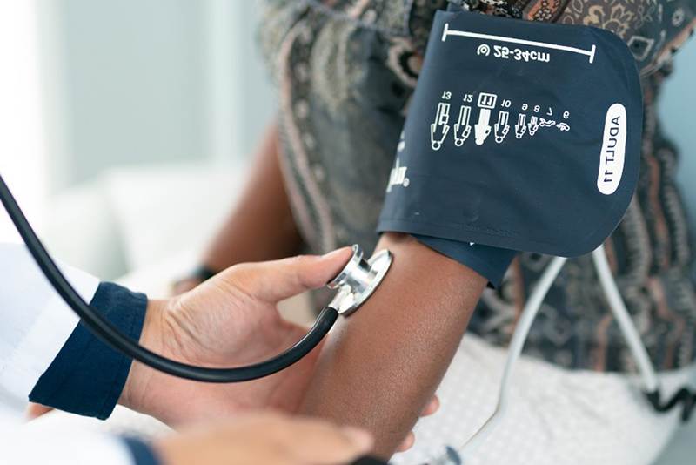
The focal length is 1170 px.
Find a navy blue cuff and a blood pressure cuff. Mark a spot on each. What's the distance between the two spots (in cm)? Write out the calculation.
Navy blue cuff: at (93, 360), depth ≈ 70.9 cm
Blood pressure cuff: at (518, 138), depth ≈ 64.8 cm
Gap across the image ≈ 28.1 cm
Depth gap = 70.9 - 64.8 = 6.1 cm
Distance = √(gap across the image² + depth gap²) = √(28.1² + 6.1²) = 28.8 cm
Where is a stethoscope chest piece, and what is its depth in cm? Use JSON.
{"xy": [358, 279], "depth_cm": 69.6}
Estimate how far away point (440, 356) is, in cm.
67.5
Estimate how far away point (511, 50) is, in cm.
65.2
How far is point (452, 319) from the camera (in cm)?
67.3
